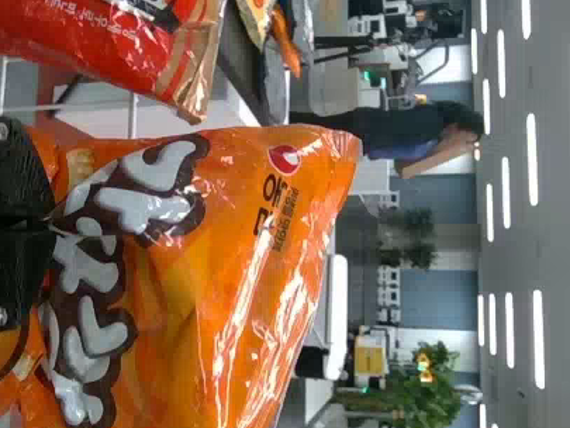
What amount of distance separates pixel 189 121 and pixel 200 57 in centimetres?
2.9

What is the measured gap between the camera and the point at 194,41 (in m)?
0.237

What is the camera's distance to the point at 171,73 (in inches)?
9.11

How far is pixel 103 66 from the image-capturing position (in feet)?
0.727

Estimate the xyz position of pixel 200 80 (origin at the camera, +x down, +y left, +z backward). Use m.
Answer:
(-0.058, 0.037, -0.242)

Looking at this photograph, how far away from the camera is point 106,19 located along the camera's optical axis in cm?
21.4

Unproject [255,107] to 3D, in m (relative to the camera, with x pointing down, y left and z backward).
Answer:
(-0.287, 0.082, -1.500)

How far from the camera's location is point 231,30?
124.3 centimetres

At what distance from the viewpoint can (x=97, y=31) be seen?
21.5 centimetres

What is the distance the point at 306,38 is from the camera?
1.551 metres

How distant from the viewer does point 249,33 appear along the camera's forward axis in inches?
51.65

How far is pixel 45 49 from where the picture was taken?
217 millimetres

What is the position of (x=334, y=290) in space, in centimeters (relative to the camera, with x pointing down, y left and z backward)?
(45.0, -28.3, -328.1)
